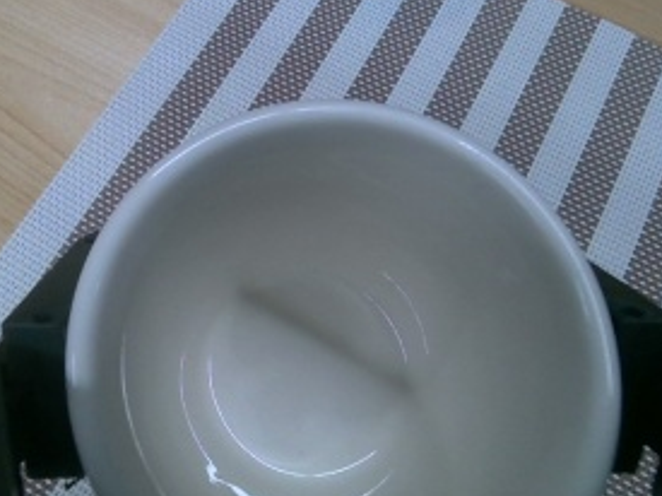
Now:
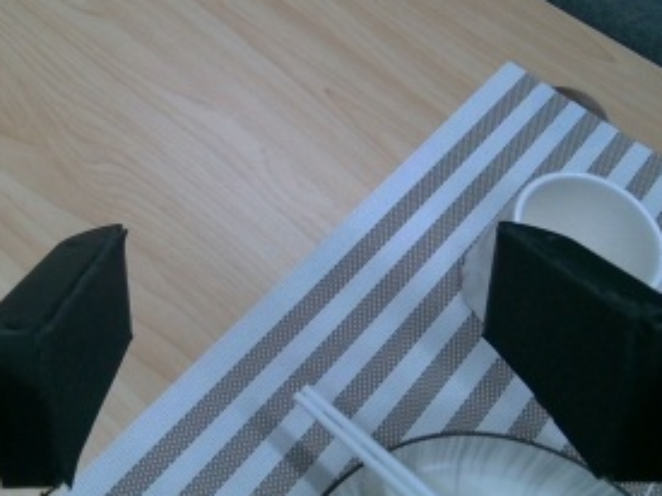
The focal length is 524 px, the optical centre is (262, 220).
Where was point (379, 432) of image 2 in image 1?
out of view
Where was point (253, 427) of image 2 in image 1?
out of view
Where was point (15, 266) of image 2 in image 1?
out of view
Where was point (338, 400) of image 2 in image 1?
out of view
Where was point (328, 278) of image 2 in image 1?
out of view
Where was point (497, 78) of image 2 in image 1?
out of view
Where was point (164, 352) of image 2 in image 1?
out of view
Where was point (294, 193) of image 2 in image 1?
out of view
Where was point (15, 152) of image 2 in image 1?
out of view
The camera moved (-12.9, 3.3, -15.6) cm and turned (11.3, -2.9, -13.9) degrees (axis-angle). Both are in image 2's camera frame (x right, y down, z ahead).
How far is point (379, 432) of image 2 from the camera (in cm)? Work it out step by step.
Match in image 1: out of view, so can't triangulate
Depth by eye ≈ 24.3 cm
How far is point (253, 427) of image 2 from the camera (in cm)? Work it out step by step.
Match in image 1: out of view, so can't triangulate
Depth by eye ≈ 24.2 cm
